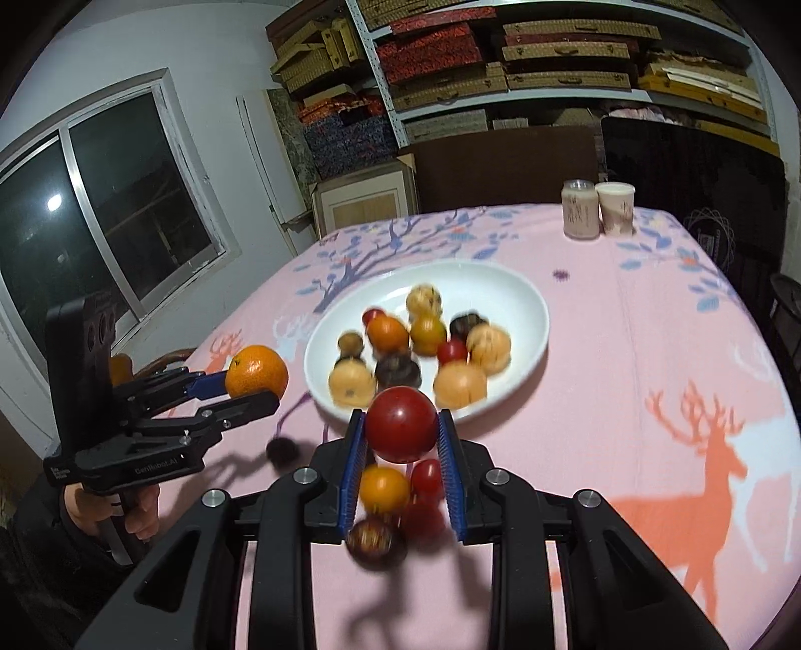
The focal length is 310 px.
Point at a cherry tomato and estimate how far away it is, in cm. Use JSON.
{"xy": [401, 425], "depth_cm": 10.8}
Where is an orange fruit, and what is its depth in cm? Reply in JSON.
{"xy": [257, 369], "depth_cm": 18.2}
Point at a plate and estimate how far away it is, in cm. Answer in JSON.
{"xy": [504, 296], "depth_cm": 33.6}
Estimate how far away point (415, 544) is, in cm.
17.7
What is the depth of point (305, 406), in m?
0.31
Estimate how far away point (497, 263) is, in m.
0.43
